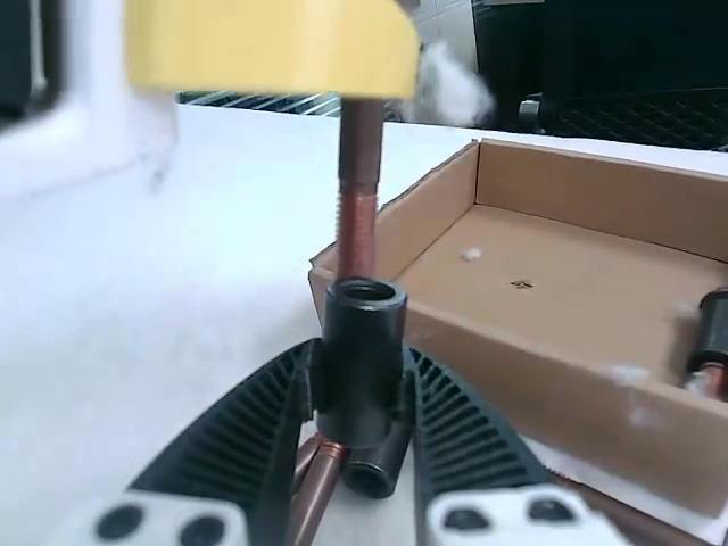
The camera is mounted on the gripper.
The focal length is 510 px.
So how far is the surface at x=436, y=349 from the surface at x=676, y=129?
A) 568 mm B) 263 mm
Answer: A)
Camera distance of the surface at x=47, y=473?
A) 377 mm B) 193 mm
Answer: B)
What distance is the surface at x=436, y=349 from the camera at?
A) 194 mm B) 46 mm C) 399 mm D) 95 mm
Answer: A)
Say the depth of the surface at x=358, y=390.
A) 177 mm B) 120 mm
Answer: B)
